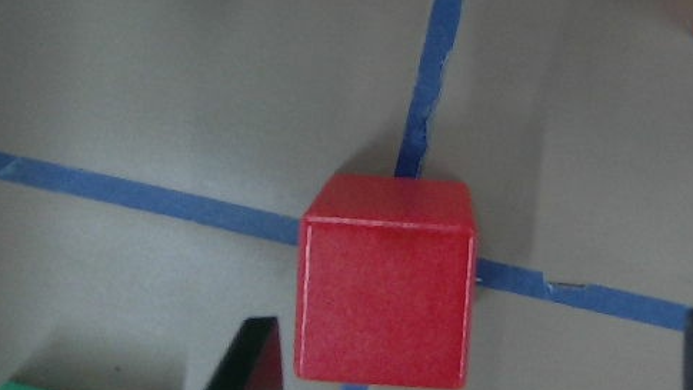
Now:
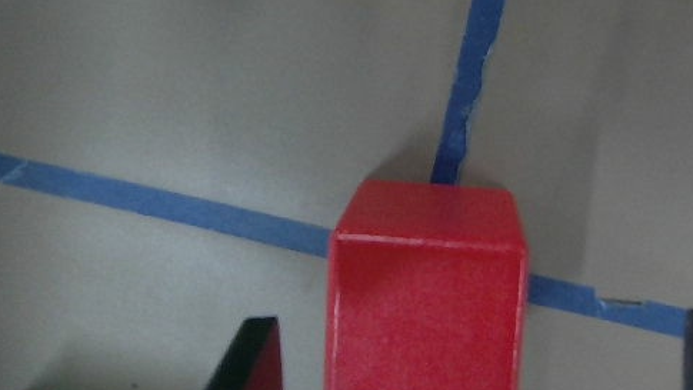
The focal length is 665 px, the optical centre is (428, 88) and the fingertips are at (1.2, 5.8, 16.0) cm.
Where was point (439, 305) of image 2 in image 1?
[398, 280]
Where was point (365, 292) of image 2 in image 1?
[331, 269]
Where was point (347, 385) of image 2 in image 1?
[315, 353]
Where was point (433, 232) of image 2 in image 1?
[393, 215]
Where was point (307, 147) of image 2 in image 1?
[282, 144]
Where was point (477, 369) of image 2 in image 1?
[432, 337]
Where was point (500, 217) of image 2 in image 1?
[455, 204]
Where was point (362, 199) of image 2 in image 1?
[330, 188]
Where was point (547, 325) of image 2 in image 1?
[500, 306]
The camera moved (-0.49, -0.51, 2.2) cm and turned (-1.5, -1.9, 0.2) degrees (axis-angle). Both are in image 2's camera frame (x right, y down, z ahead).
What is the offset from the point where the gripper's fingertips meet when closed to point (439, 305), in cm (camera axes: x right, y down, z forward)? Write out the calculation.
Match in image 1: (398, 280)
Lens distortion: small
Without the rotation = (398, 280) rotated by (1.5, 1.9, -0.2) degrees = (421, 261)
Parallax in y = 261 - 305 = -44 px
Pixels from centre = 261 - 88 = 173 px
Depth = (focal length * move down - pixels from centre * move ahead) / parallax = (665 * (-0.51) - 173 * 2.2) / (-44) = (-339.15 - 380.6) / (-44) = -719.75 / (-44) = 16.4 cm
Right of the camera = (x - centre x) * depth / focal length = (439 - 428) * 16.4 / 665 = 0.3 cm
Down from the camera = (y - centre y) * depth / focal length = (305 - 88) * 16.4 / 665 = 5.4 cm
From the fingertips = (right, down, depth) - fingertips = (0.3, 5.4, 16.4) - (1.2, 5.8, 16.0) = (-0.9, -0.4, 0.4) cm
Between the fingers? yes
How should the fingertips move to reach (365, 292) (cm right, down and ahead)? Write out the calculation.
Match in image 1: (331, 269)
Lens distortion: small
Without the rotation = (331, 269) rotated by (1.5, 1.9, -0.2) degrees = (355, 250)
Parallax in y = 250 - 292 = -42 px
Pixels from centre = 250 - 88 = 162 px
Depth = (focal length * move down - pixels from centre * move ahead) / parallax = (665 * (-0.51) - 162 * 2.2) / (-42) = (-339.15 - 356.4) / (-42) = -695.55 / (-42) = 16.6 cm
Right of the camera = (x - centre x) * depth / focal length = (365 - 428) * 16.6 / 665 = -1.6 cm
Down from the camera = (y - centre y) * depth / focal length = (292 - 88) * 16.6 / 665 = 5.1 cm
From the fingertips = (right, down, depth) - fingertips = (-1.6, 5.1, 16.6) - (1.2, 5.8, 16.0) = (-2.8, -0.7, 0.6) cm
Between the fingers? maybe
